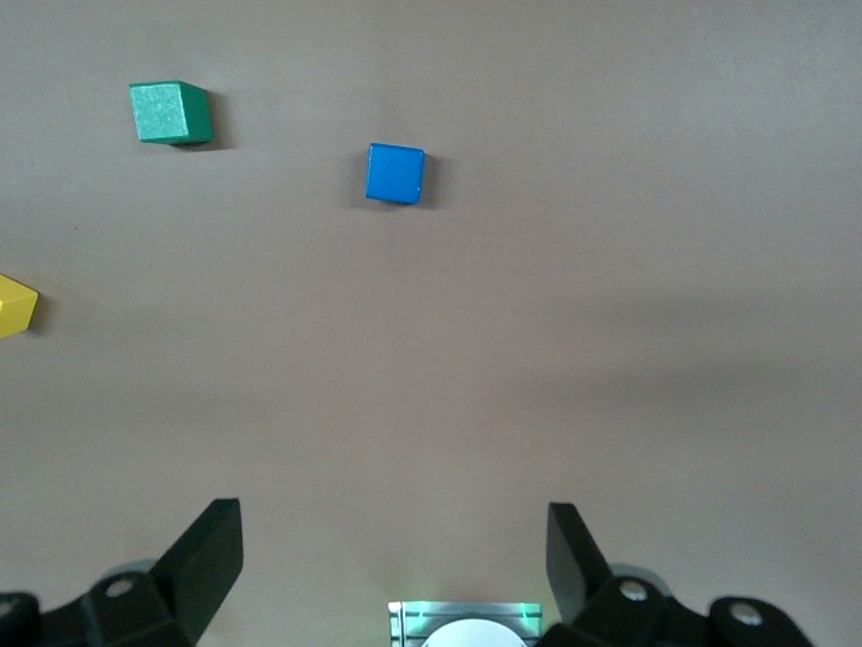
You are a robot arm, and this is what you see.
Could you tell me the width of the blue block located at (396,167) (inches)? Tell me briefly. Answer: Close to 2.0 inches.
